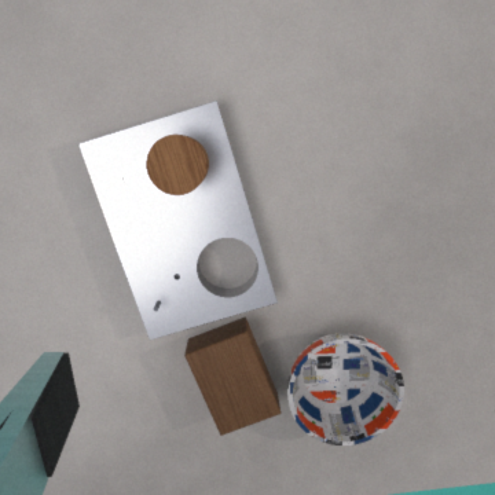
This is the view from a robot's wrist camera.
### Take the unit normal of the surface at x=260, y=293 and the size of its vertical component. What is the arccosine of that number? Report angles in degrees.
0°

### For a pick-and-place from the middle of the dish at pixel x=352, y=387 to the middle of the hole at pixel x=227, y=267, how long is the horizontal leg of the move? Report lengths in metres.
0.152 m

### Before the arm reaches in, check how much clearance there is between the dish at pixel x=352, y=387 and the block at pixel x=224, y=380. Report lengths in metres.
0.010 m

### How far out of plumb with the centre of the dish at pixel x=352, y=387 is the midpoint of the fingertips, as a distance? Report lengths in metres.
0.186 m

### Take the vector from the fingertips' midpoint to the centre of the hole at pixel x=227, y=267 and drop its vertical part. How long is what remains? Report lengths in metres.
0.056 m

